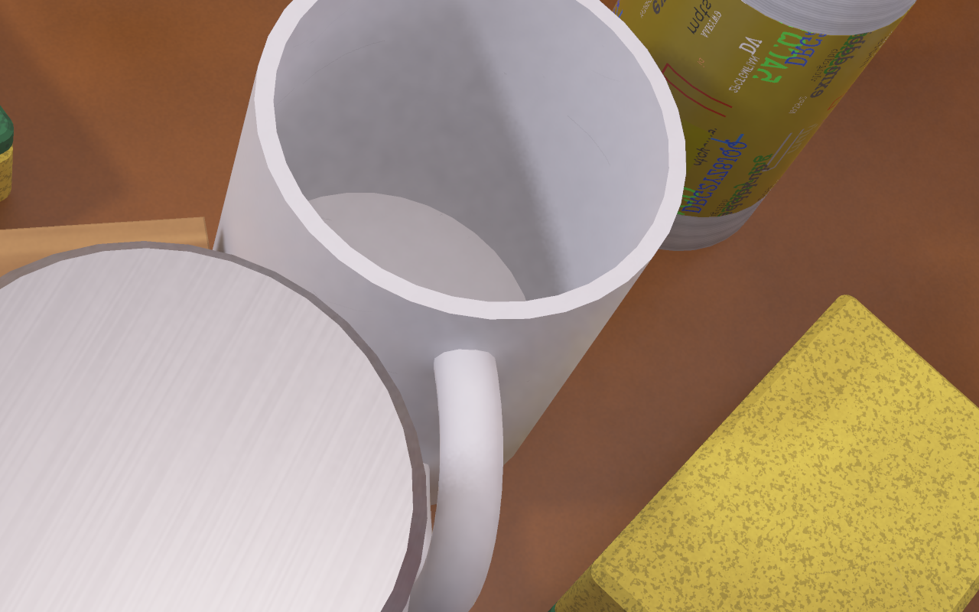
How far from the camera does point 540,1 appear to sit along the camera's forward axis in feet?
0.993

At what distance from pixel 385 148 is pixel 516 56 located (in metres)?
0.043

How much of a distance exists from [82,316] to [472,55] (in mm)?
151

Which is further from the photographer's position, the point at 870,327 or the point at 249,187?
the point at 870,327

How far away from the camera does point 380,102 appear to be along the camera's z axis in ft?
1.092

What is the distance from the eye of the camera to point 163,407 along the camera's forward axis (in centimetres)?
18.0

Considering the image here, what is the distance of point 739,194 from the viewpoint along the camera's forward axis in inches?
14.28

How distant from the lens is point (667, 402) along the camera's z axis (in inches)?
14.29

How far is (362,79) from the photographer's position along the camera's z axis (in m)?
0.323

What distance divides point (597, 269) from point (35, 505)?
0.164 m

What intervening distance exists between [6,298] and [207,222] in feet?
0.572

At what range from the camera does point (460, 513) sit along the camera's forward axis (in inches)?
10.43

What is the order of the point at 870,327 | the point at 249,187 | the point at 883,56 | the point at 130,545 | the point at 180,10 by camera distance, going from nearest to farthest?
1. the point at 130,545
2. the point at 249,187
3. the point at 870,327
4. the point at 180,10
5. the point at 883,56

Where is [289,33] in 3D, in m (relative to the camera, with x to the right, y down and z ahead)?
(-0.032, -0.044, 0.280)

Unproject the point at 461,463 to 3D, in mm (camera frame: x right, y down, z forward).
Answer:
(-4, 24, 265)

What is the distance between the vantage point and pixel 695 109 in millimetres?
338
